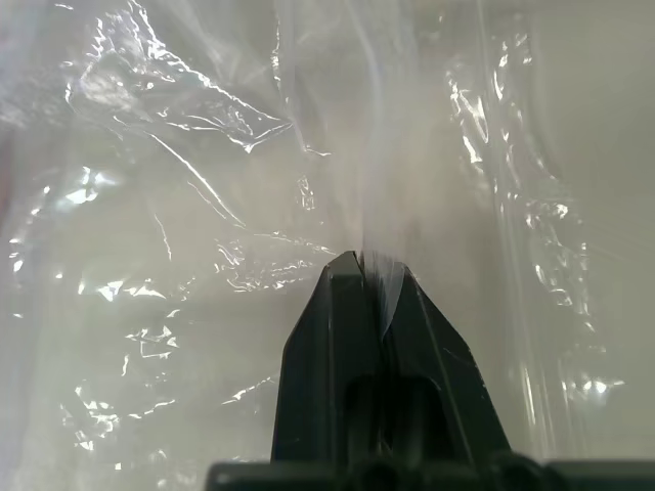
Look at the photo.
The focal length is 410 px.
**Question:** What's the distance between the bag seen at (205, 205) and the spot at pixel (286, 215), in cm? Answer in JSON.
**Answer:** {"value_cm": 2.6}

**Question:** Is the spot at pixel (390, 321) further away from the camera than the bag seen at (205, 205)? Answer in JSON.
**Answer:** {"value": false}

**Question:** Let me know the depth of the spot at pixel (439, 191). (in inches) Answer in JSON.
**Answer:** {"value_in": 4.1}

